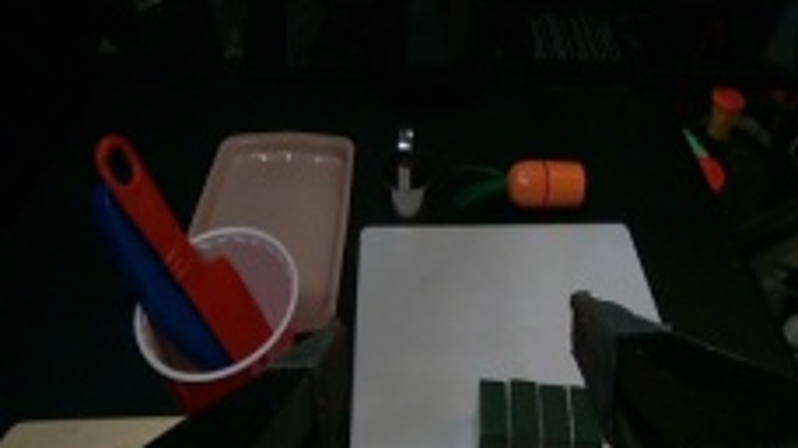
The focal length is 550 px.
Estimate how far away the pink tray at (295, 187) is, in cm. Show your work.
True span: about 14.1 cm
Opposite edges: (194, 220), (344, 236)
Span in the image = sqrt((344 - 194)^2 + (236 - 220)^2) = 151 px
Depth = focal length * true span / span in the image = 550 * 14.1 / 151 = 51.4 cm
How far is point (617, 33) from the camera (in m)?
0.801
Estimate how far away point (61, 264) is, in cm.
48.4
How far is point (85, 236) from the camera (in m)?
0.505
